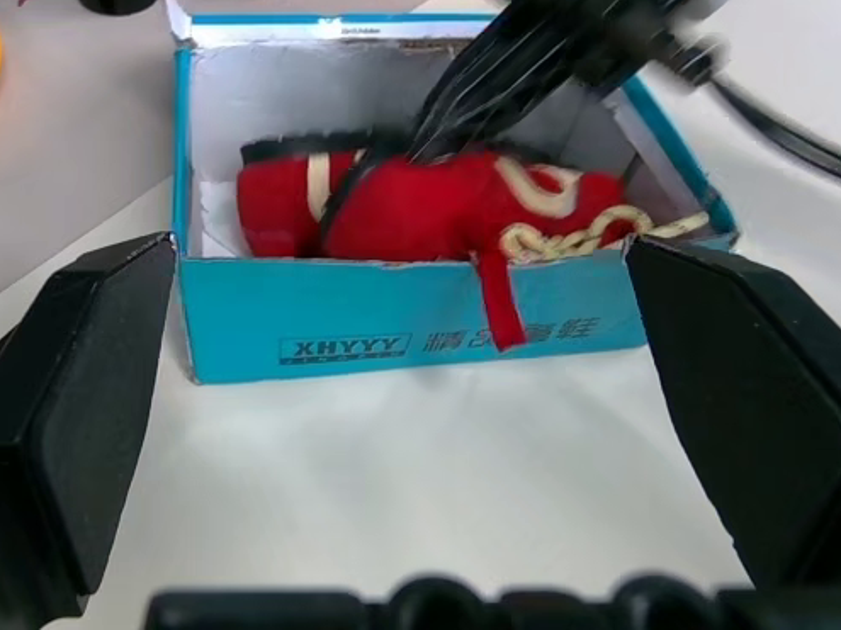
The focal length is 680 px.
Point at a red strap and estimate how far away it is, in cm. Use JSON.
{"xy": [508, 333], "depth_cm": 22.6}
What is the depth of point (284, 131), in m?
0.312
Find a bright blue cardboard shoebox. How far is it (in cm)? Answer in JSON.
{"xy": [259, 77], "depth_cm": 29.1}
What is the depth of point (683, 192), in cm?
24.5
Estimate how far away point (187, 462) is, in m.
0.250
